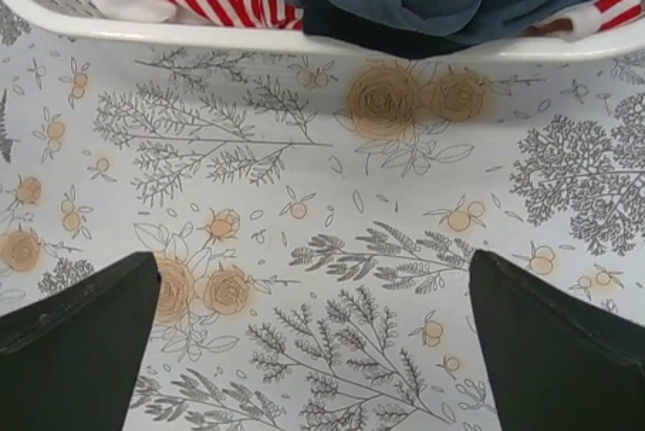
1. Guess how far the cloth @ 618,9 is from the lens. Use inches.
It's about 8.1 in away.
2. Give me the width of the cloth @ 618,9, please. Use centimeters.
Around 1.3 cm across.
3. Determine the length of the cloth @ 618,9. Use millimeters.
About 36 mm.
